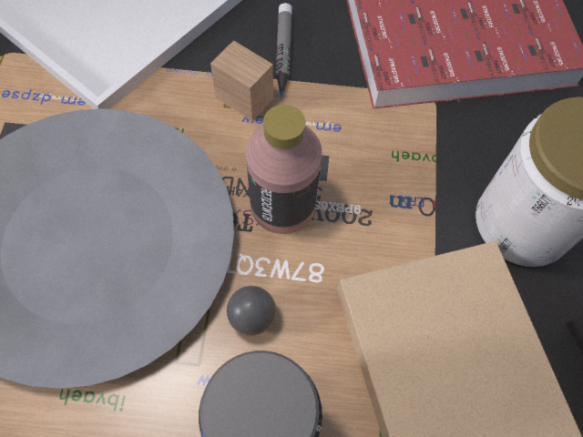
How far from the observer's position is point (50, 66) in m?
0.590

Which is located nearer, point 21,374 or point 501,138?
point 21,374

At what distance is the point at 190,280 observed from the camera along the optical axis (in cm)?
50.4

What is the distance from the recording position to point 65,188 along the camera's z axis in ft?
1.796

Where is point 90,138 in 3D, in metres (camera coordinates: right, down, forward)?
(-0.186, -0.074, 0.561)

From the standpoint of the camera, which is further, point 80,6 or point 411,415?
point 80,6

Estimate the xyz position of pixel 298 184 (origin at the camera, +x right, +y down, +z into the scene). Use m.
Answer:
(0.005, -0.026, 0.458)

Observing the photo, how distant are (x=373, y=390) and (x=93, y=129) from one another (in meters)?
0.341

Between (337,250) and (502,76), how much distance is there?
235mm

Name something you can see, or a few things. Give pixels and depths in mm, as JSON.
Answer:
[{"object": "marker", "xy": [283, 46], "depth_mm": 609}, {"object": "block", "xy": [242, 80], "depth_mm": 543}, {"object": "ball", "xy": [250, 310], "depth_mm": 467}, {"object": "plate", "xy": [105, 245], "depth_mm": 525}]

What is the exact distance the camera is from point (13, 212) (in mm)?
536

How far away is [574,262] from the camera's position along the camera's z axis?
531 millimetres

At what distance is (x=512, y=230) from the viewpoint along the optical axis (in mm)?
487

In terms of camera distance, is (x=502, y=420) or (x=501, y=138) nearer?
(x=502, y=420)

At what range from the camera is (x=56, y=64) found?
59.1 cm

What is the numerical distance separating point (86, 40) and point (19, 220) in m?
0.207

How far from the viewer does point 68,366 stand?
47.0 cm

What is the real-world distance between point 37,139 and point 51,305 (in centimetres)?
15.8
